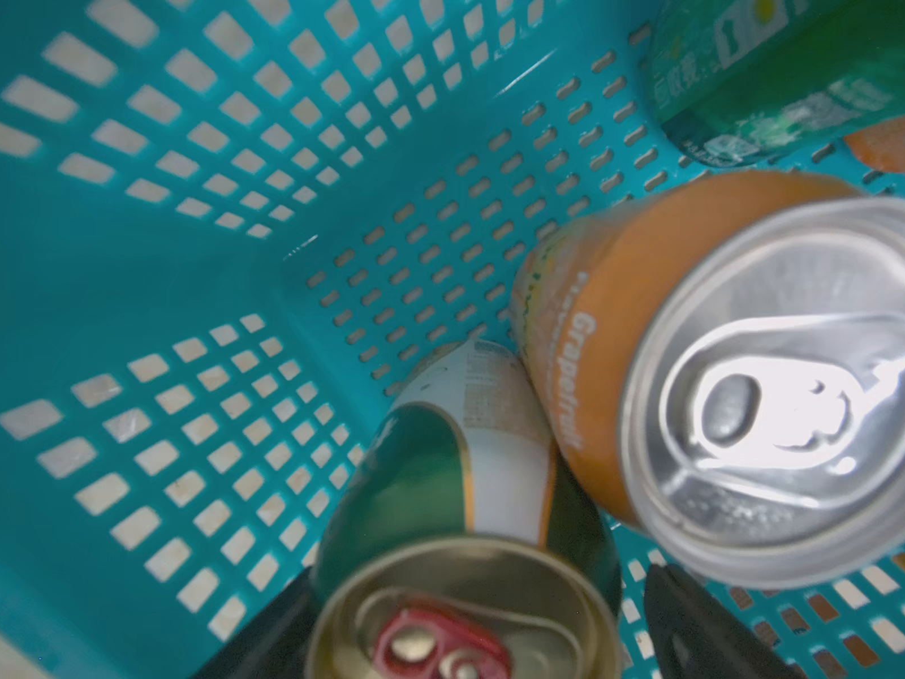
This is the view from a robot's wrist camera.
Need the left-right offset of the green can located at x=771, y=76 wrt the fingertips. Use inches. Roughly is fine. From here, 3 in to the right.
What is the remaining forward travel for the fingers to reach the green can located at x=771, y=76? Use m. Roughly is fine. Looks like 0.05 m.
